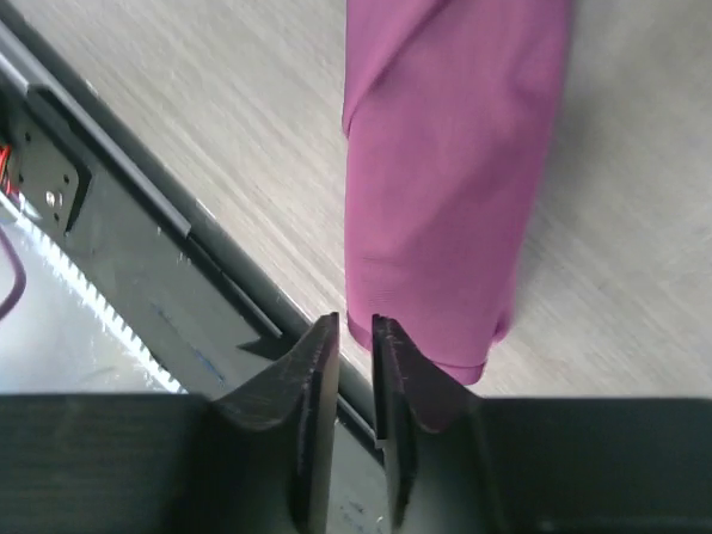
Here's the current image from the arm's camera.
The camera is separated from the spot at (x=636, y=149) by 16 cm.
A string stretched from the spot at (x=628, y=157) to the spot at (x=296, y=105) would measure 14 cm.
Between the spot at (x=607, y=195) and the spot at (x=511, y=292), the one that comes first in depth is the spot at (x=607, y=195).
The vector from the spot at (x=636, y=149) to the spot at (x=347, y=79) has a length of 11 cm.
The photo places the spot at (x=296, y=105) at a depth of 22 cm.
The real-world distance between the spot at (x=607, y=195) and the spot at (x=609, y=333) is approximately 6 cm.
